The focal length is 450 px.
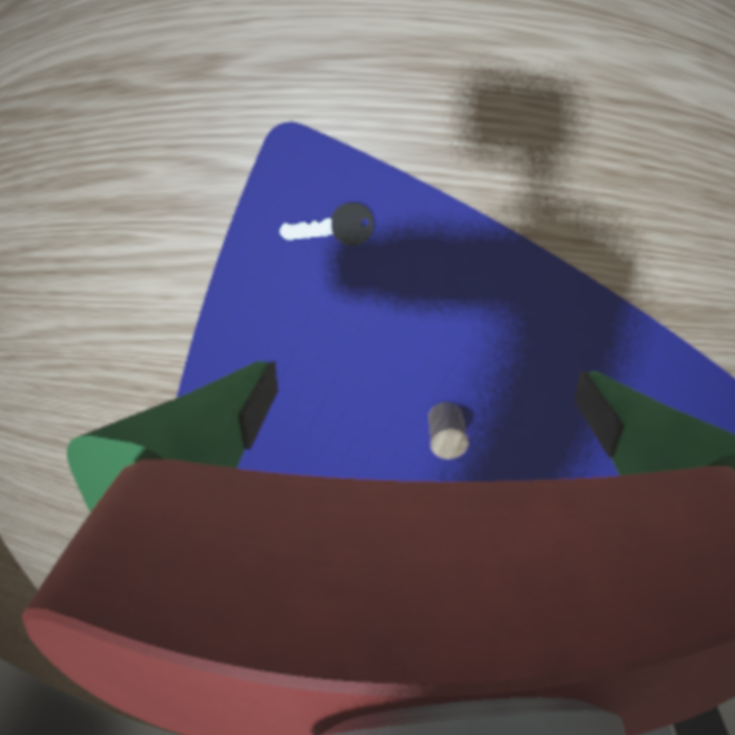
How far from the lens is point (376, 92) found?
19.4 cm

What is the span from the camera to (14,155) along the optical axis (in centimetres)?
21.3

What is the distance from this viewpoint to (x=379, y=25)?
17.6 centimetres

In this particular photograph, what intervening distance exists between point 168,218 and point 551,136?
21.8 cm

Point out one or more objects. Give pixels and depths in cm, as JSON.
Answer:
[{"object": "cylinder", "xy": [448, 431], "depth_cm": 24.8}, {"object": "key", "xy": [337, 225], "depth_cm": 22.5}]

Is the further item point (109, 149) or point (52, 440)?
point (52, 440)

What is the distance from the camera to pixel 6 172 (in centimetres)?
21.9

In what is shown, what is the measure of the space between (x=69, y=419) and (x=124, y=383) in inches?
3.26

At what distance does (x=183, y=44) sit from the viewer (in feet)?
0.602

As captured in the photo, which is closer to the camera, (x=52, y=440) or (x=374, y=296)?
(x=374, y=296)

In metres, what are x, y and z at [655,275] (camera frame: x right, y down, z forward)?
(0.174, -0.053, 0.226)

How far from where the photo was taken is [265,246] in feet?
0.774

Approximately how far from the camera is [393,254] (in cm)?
23.3

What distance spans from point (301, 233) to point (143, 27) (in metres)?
0.159

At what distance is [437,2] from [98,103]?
0.202 meters

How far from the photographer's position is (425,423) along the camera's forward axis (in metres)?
0.284

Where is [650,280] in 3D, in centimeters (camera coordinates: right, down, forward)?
(17.1, -5.0, 22.8)
